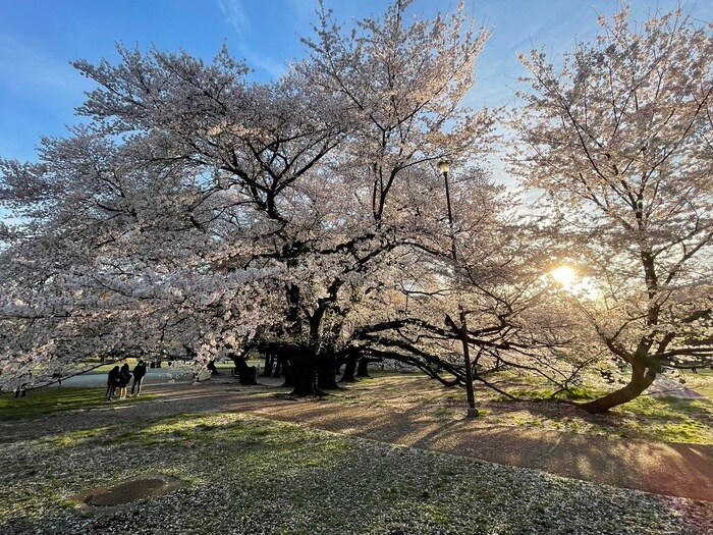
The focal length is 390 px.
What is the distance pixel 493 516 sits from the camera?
4.54 meters

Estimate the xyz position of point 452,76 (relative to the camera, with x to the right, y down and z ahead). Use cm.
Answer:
(251, -497, 1005)

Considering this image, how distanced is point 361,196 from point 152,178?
7.29 metres

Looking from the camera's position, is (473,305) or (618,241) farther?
(473,305)

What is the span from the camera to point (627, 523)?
4395mm

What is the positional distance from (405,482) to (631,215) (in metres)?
7.13

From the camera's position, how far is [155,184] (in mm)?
9562

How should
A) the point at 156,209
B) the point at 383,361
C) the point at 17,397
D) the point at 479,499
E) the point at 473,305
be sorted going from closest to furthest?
the point at 479,499 → the point at 156,209 → the point at 473,305 → the point at 17,397 → the point at 383,361

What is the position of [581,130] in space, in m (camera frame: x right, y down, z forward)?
(4.69, -2.85, 8.05)

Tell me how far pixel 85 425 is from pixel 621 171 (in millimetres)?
14217

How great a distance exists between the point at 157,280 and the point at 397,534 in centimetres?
475

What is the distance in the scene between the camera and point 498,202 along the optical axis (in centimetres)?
1264

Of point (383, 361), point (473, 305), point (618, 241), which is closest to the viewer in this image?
point (618, 241)

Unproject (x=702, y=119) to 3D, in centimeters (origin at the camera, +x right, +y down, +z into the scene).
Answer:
(562, -240, 625)

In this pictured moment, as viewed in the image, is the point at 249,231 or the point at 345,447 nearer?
the point at 345,447

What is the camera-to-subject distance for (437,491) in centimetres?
526

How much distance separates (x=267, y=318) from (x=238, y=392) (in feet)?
31.8

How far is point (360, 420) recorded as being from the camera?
10391 millimetres

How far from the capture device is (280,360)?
1133 inches

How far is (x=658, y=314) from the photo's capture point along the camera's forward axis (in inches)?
344

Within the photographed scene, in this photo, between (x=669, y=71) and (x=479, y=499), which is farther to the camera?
(x=669, y=71)

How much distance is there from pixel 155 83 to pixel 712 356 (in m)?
14.4

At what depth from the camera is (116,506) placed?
15.8 feet
